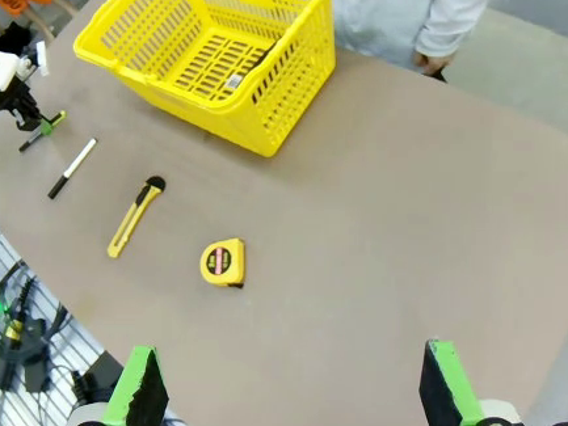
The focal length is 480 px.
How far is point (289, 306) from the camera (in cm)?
59.8
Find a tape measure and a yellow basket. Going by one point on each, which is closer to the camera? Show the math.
Tape measure: at (222, 258), depth ≈ 62.6 cm
Yellow basket: at (217, 32), depth ≈ 82.8 cm
Comparison: 62.6 < 82.8
Closer to the camera: tape measure
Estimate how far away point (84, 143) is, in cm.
82.2
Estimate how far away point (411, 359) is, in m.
0.532
